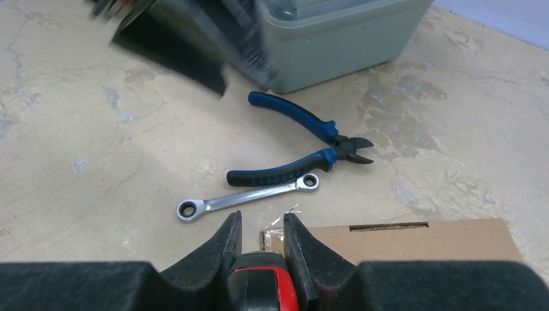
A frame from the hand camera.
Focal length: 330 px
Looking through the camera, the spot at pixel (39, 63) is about 40 centimetres away.
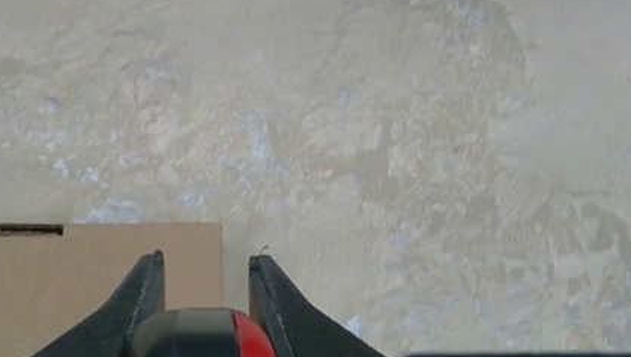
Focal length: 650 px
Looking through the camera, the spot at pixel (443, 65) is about 37 centimetres away.
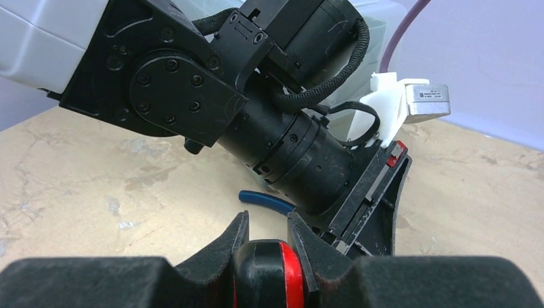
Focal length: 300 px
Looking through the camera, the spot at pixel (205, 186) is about 41 centimetres away.
